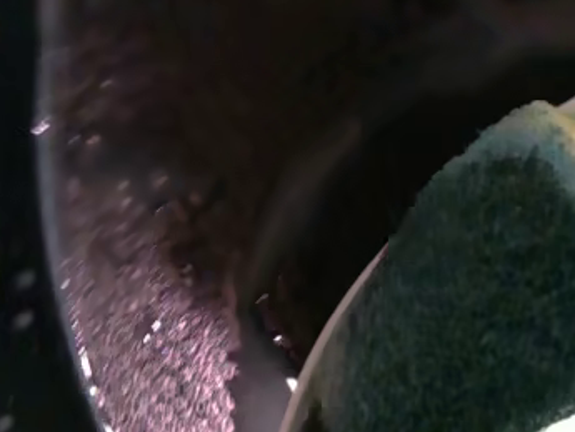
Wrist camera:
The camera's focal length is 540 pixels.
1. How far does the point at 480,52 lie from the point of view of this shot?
8 centimetres.
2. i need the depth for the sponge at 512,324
7 centimetres.
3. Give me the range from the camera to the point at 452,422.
7 centimetres.
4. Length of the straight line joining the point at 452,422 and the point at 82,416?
7 centimetres.
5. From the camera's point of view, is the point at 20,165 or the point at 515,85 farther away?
The point at 20,165.
